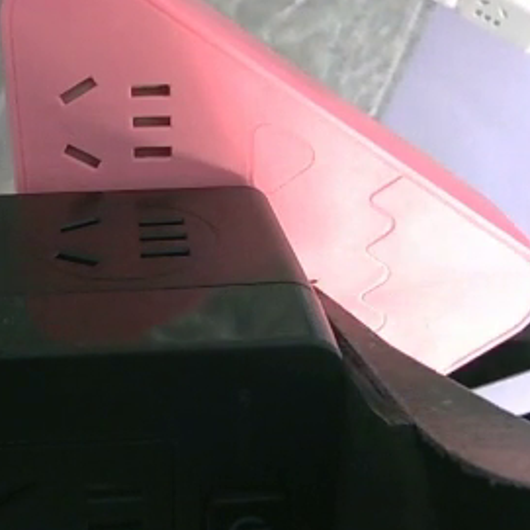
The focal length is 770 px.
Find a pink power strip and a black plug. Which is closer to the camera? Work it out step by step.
Pink power strip: pixel (141, 90), depth ≈ 14.9 cm
Black plug: pixel (124, 380), depth ≈ 9.6 cm
Compare the depths: 9.6 < 14.9
Closer: black plug
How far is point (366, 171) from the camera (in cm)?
15.5
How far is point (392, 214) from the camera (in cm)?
15.9
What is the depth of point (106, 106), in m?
0.149
